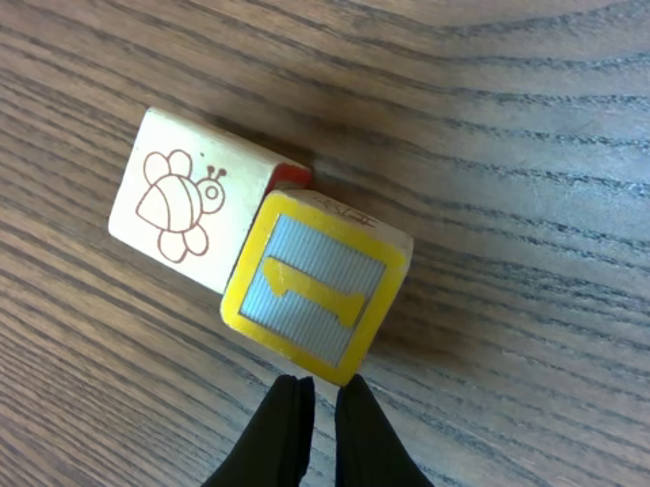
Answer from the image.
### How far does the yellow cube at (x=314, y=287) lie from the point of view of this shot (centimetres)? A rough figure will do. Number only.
8

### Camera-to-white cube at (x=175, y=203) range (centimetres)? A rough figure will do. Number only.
9

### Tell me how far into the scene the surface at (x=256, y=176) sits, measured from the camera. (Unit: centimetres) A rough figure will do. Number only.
8

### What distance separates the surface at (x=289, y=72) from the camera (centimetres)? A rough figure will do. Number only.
11

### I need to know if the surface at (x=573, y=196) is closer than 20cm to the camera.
yes

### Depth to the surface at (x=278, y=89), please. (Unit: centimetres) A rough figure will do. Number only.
11

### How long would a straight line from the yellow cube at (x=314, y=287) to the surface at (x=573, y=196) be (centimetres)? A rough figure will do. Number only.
6

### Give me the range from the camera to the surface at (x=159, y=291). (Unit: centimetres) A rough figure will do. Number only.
13

